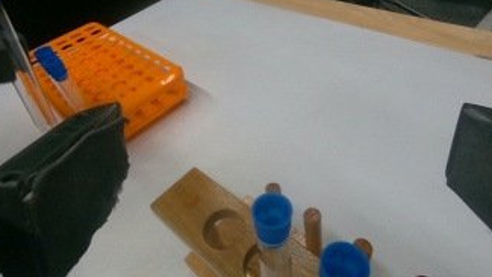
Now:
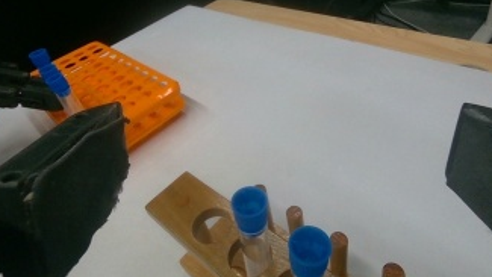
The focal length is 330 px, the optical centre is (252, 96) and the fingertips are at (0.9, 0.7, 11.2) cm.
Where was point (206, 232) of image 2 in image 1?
[217, 235]
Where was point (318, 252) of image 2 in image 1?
[353, 271]
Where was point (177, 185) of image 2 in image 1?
[185, 182]
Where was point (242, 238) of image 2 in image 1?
[261, 246]
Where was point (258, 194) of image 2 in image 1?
[281, 202]
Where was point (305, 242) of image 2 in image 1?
[336, 258]
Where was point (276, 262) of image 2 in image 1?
[296, 273]
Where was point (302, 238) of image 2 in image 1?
[333, 254]
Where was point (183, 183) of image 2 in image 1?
[192, 181]
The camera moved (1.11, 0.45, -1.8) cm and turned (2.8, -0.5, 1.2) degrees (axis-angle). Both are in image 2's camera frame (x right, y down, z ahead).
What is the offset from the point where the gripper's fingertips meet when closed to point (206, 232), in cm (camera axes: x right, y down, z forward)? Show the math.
Same point in image 1: (217, 235)
Lens distortion: small
Without the rotation = (217, 235) rotated by (-2.8, 0.5, -1.2) degrees = (222, 255)
Disparity in y = 255 - 232 = 23 px
Pixels from centre = 255 - 96 = 159 px
Depth = (focal length * move down - pixels from centre * move ahead) / disparity = (330 * 0.45 - 159 * (-1.8)) / 23 = (148.5 - (-286.2)) / 23 = 434.7 / 23 = 18.9 cm
Right of the camera = (x - centre x) * depth / focal length = (206 - 252) * 18.9 / 330 = -2.6 cm
Down from the camera = (y - centre y) * depth / focal length = (232 - 96) * 18.9 / 330 = 7.8 cm
From the fingertips = (right, down, depth) - fingertips = (-2.6, 7.8, 18.9) - (0.9, 0.7, 11.2) = (-3.5, 7.1, 7.7) cm
Would the fingertips close on that exact spot? no
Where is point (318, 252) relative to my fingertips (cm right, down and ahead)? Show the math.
Same point in image 1: (353, 271)
Lens distortion: small
Without the rotation = (353, 271) rotated by (-2.8, 0.5, -1.2) degrees = (363, 290)
Disparity in x = 363 - 318 = 45 px
Pixels from centre = 363 - 252 = 111 px
Depth = (focal length * move right - pixels from centre * move ahead) / disparity = (330 * 1.11 - 111 * (-1.8)) / 45 = (366.3 - (-199.8)) / 45 = 566.1 / 45 = 12.6 cm
Right of the camera = (x - centre x) * depth / focal length = (318 - 252) * 12.6 / 330 = 2.5 cm
Down from the camera = (y - centre y) * depth / focal length = (252 - 96) * 12.6 / 330 = 6.0 cm
From the fingertips = (right, down, depth) - fingertips = (2.5, 6.0, 12.6) - (0.9, 0.7, 11.2) = (1.6, 5.3, 1.4) cm
Would the fingertips close on that exact spot? no
